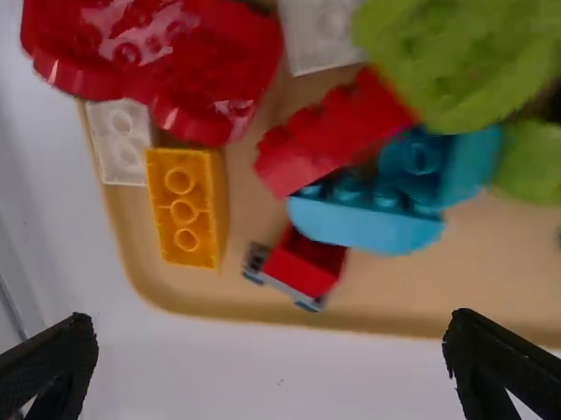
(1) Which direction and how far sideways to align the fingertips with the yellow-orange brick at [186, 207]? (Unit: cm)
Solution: 4.3 left
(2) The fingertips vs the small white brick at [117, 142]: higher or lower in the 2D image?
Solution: lower
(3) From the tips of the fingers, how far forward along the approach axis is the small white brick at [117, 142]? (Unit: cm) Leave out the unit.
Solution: 10.8
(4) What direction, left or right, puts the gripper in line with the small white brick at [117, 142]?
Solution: left
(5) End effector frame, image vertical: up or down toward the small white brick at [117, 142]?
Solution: up
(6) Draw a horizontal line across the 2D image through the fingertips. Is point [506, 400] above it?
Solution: no
